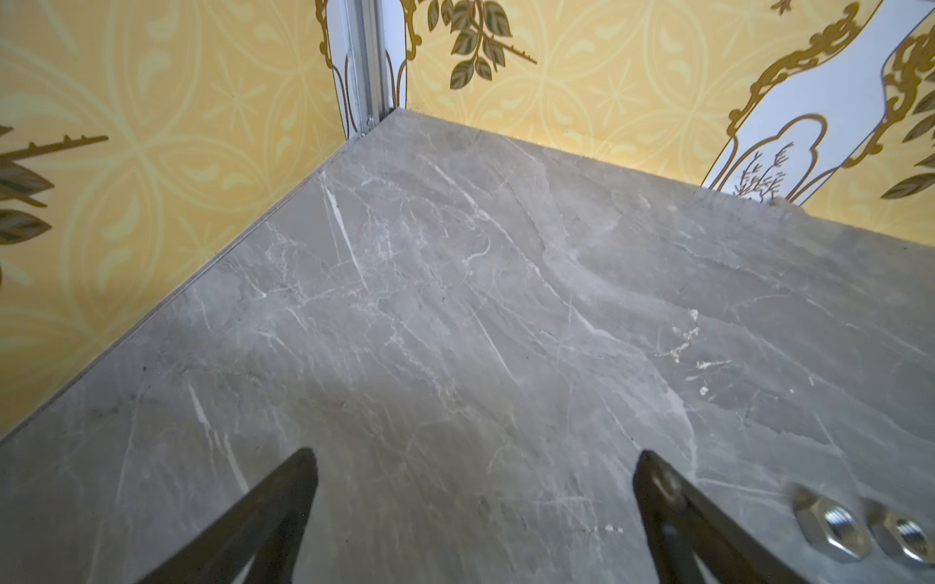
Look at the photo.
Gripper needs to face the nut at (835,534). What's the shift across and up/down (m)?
0.20 metres right / 0.10 metres down

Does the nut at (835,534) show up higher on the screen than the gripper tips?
no

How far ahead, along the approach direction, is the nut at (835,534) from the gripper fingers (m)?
0.04 metres

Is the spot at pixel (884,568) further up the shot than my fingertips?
no

